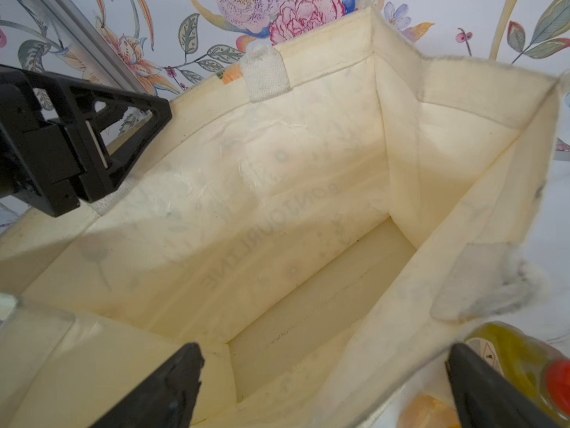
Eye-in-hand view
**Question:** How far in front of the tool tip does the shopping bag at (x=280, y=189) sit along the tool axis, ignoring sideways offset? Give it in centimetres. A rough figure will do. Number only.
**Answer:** 21

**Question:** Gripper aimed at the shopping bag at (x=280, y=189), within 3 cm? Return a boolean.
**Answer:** false

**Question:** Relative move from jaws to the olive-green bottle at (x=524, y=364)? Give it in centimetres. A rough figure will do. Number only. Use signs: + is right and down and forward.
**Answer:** 15, 9, 6

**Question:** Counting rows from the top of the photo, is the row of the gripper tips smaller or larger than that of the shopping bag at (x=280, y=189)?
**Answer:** larger

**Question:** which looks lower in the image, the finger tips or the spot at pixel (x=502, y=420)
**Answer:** the spot at pixel (x=502, y=420)

